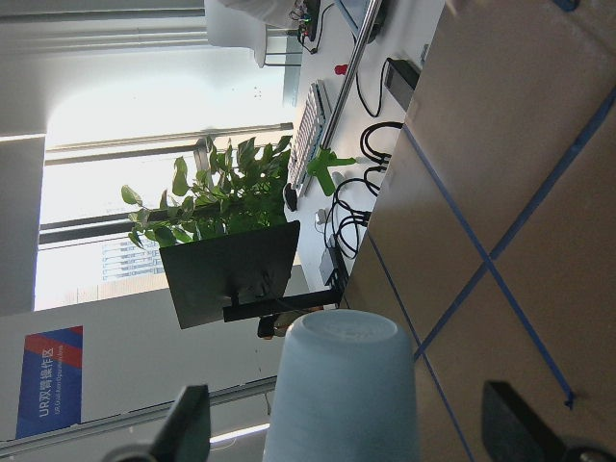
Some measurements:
Given 9 centimeters, is the point at x=352, y=400 nearer the camera than that?
Answer: No
What's the camera depth reading for the point at x=373, y=236? (in cm) Number only.
Answer: 79.5
What is the distance between the camera and the point at x=316, y=91? (in cm) Number only.
Answer: 112.3
How far from the camera would you say the point at x=409, y=202 is? (in cm) Number only.
Answer: 65.2
which one closer to camera, the point at x=420, y=249 or the point at x=319, y=210?
Answer: point at x=420, y=249
From this vantage point, how far off is the point at x=326, y=57? (in cm) Number only.
Answer: 107.6
